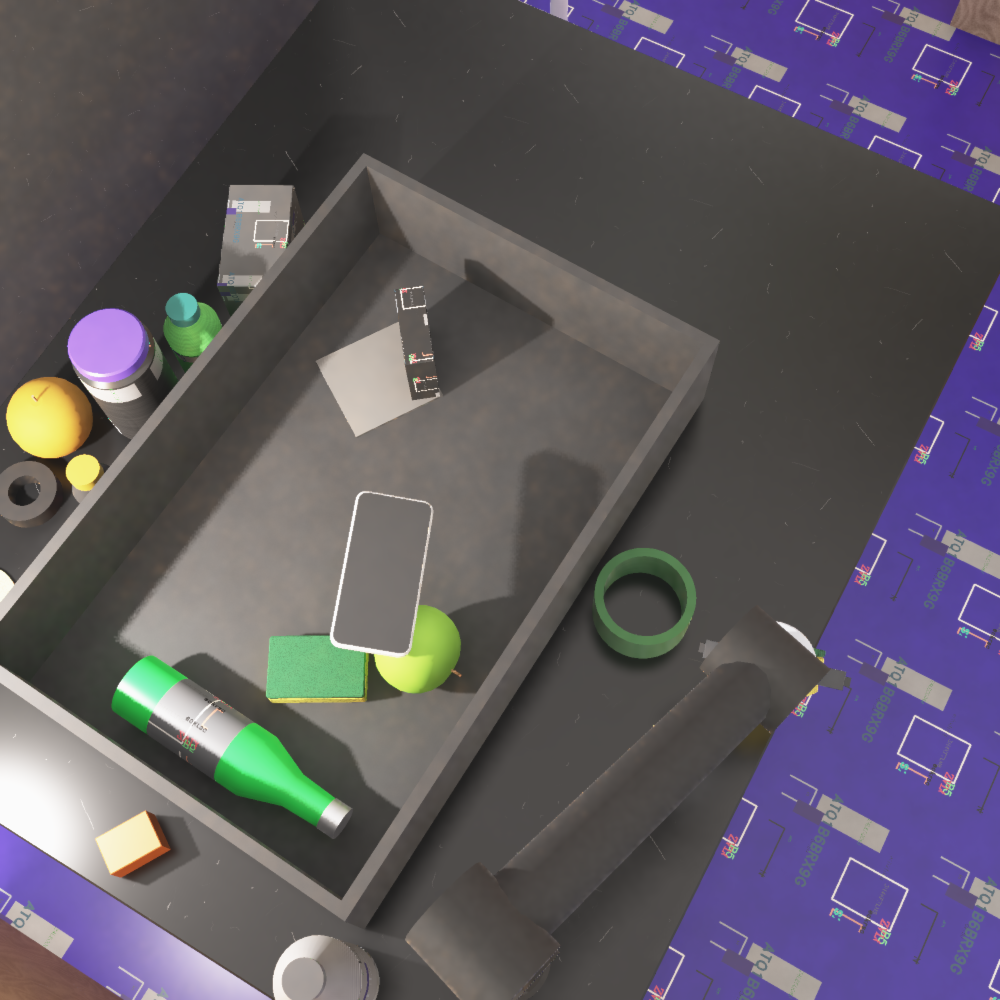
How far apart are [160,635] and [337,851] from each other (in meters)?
0.27

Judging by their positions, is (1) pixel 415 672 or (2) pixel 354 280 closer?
(1) pixel 415 672

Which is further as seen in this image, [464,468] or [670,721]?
[464,468]

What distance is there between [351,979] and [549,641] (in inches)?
14.34

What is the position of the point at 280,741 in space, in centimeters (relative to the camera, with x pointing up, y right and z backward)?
(-22.0, -20.0, -114.1)

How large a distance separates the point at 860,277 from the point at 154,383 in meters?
0.72

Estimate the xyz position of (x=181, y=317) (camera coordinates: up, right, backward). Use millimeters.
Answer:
(171, -299, -1175)

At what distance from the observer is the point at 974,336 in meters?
2.15

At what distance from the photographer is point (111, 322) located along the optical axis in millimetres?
1148

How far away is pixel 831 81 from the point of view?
2.36 meters

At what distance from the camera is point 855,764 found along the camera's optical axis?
1.89 metres

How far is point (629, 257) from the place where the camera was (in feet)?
4.35

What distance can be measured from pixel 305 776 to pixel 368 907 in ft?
0.42

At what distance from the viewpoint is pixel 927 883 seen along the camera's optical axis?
1823 mm

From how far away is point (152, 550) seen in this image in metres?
1.21

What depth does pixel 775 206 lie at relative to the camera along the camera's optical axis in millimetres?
1344

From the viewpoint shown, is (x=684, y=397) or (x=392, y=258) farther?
(x=392, y=258)
